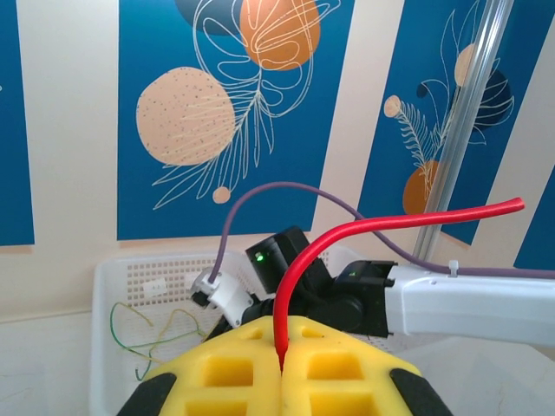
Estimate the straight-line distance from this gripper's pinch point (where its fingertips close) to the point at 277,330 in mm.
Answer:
16

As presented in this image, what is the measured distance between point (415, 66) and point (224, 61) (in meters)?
0.454

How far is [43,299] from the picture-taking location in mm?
589

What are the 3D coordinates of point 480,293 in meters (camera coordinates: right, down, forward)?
(0.176, 0.075, 0.293)

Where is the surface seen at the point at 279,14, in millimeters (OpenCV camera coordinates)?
(3, -344, 603)

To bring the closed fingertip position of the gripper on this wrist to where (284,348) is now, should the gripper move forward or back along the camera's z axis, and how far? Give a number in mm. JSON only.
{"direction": "back", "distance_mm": 20}

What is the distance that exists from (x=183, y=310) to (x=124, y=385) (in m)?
0.187

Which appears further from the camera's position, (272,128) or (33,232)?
(272,128)

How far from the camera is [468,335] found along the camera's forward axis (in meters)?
0.304

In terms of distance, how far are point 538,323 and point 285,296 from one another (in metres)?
0.297

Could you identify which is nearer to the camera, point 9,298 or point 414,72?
point 9,298

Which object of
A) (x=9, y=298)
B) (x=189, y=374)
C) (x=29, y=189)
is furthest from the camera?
(x=9, y=298)

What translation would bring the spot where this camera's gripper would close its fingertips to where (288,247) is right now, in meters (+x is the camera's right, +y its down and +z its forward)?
(0.010, 0.009, 0.284)

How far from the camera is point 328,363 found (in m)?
0.072

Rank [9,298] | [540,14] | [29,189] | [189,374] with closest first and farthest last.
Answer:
1. [189,374]
2. [29,189]
3. [9,298]
4. [540,14]

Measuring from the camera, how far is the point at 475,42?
0.829 m

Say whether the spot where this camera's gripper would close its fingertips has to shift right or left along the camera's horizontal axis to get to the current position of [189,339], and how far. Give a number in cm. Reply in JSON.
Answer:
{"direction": "left", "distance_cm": 15.1}

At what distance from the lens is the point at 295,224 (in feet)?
2.548

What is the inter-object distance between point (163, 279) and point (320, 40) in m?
0.544

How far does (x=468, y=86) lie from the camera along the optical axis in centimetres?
85.2

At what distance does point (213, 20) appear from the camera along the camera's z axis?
0.560 metres

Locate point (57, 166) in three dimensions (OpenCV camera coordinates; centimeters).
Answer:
(-34.7, -6.4, 53.2)

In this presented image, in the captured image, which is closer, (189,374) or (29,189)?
(189,374)

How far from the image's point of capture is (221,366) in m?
0.073

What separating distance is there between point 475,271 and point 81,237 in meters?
0.589

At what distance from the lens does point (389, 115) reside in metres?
0.791

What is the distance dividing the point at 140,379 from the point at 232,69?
516 mm
